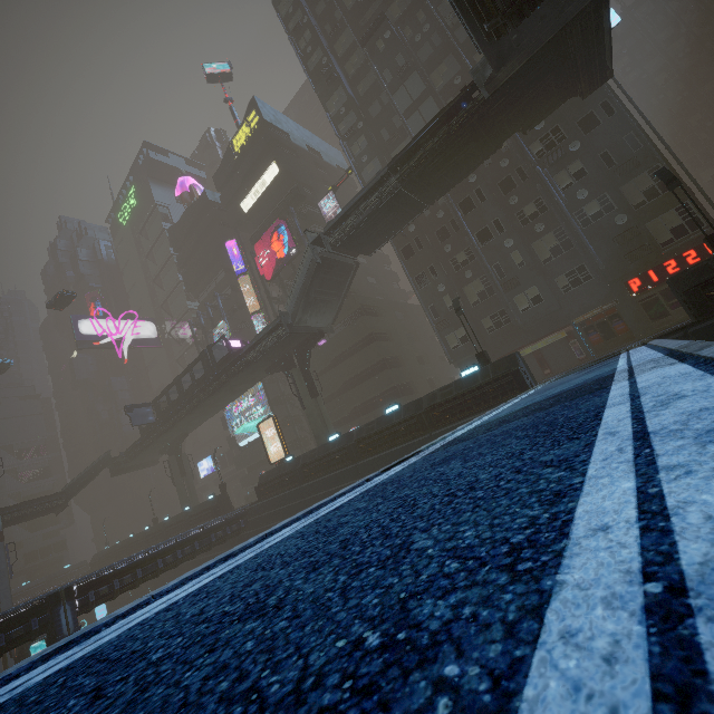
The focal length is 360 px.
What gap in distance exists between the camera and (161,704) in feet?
3.58

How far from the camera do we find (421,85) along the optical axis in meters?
30.3

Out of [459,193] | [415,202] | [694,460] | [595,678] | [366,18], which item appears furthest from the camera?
[366,18]

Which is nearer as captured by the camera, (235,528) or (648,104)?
(235,528)

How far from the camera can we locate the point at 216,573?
298 cm

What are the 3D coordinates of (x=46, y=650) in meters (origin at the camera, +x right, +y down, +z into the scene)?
(-2.32, 2.20, 2.67)

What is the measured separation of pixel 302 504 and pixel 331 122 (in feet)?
117

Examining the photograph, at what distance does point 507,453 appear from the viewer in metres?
2.83

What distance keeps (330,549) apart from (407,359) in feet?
121

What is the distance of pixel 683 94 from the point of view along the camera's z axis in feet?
185

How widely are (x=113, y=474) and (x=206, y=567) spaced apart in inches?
2293

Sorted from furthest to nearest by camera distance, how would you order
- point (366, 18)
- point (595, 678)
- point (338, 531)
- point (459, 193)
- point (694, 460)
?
point (366, 18), point (459, 193), point (338, 531), point (694, 460), point (595, 678)

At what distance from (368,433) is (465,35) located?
31470mm

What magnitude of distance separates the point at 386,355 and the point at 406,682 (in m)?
35.3

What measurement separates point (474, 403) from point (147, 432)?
39554 millimetres

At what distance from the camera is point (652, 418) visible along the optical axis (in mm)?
1993

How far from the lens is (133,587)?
23.9 metres

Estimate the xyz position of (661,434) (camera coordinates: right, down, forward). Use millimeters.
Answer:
(1402, 358, 1646)

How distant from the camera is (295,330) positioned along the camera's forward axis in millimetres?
27953

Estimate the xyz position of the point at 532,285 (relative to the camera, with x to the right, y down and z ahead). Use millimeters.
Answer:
(12635, -5174, 25672)

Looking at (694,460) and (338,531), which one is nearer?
(694,460)

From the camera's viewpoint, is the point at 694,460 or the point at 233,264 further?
the point at 233,264

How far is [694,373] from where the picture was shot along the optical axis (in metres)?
3.03
